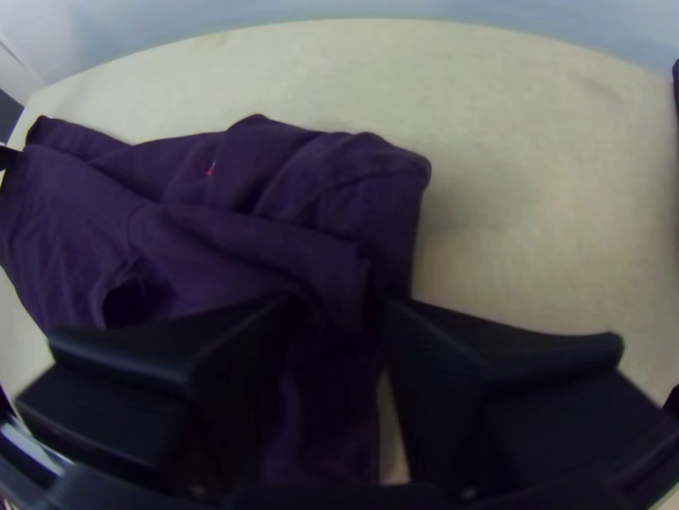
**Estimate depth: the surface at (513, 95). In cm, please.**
14.9

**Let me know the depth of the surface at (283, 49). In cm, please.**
19.7

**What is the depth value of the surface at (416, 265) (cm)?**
14.3

